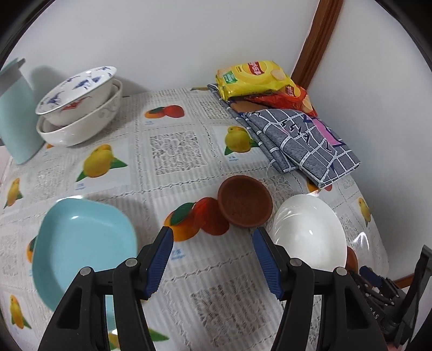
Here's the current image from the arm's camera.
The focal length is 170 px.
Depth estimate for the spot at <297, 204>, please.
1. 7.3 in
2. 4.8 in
1.
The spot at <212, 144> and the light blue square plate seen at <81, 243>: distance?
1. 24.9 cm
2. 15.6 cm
1.
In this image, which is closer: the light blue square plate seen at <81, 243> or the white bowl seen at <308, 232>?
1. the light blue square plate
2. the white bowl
1.
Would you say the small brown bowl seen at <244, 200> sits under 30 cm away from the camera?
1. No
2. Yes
2.
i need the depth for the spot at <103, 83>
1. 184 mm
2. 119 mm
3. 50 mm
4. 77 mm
1.
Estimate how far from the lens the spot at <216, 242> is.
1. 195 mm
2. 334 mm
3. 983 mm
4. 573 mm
1.
